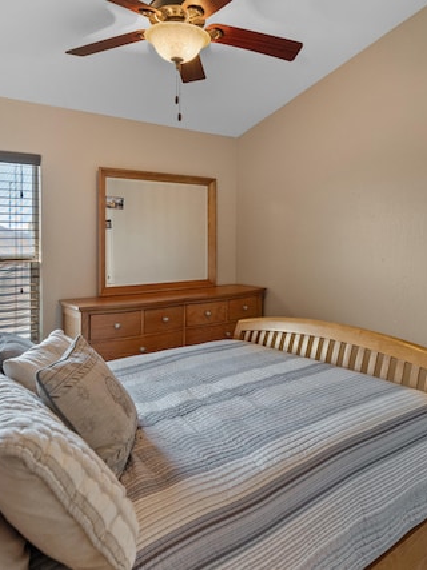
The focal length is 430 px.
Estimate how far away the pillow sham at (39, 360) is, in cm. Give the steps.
Edges: (60, 329), (19, 384)
Real size ≈ 22.5 cm
Size in the image = sqrt((60 - 19)^2 + (384 - 329)^2) = 69 px
Depth = focal length * real size / size in the image = 430 * 22.5 / 69 = 140.2 cm
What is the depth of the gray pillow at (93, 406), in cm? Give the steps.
Edges: (40, 369), (129, 463)
Real size ≈ 36.2 cm
Size in the image = sqrt((129 - 40)^2 + (463 - 369)^2) = 129 px
Depth = focal length * real size / size in the image = 430 * 36.2 / 129 = 120.7 cm
